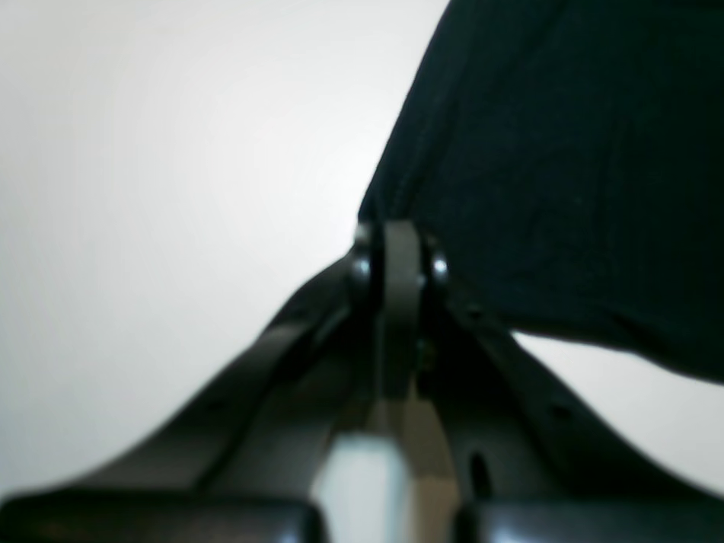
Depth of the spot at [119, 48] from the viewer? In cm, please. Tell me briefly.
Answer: From the viewpoint of this photo, the spot at [119, 48] is 16.7 cm away.
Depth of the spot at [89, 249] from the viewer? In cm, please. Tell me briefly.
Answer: From the viewpoint of this photo, the spot at [89, 249] is 13.3 cm away.
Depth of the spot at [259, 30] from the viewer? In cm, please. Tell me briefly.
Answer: From the viewpoint of this photo, the spot at [259, 30] is 16.5 cm away.
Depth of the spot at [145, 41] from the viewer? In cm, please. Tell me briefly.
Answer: From the viewpoint of this photo, the spot at [145, 41] is 16.7 cm away.
